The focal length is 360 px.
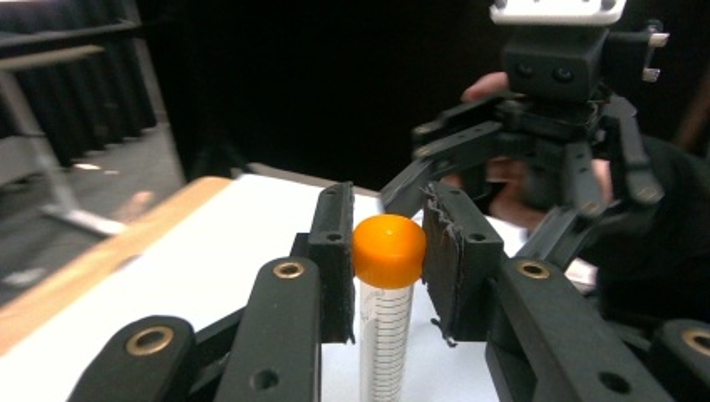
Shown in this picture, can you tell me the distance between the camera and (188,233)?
51.9 centimetres

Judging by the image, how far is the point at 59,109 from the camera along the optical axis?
75.53 inches

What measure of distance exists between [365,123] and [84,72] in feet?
5.826

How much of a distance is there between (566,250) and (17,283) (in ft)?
5.748

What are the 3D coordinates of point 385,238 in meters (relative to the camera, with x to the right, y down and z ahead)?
(0.008, 0.009, 0.094)

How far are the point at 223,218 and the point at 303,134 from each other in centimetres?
83.4

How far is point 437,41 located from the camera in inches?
39.58

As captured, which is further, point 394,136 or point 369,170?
point 369,170

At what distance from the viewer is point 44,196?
177.8cm

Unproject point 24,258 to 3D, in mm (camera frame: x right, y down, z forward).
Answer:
(-1283, 221, 1400)

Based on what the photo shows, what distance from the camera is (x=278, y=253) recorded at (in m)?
0.483

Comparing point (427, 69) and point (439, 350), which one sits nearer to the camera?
point (439, 350)

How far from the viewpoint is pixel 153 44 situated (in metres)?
1.295

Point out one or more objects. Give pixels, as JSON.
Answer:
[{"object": "orange-capped tube", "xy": [385, 320]}]

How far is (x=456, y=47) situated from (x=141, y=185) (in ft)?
5.525

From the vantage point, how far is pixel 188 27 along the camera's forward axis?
1275mm

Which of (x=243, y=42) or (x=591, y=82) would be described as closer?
(x=591, y=82)

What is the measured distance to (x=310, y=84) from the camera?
1218mm
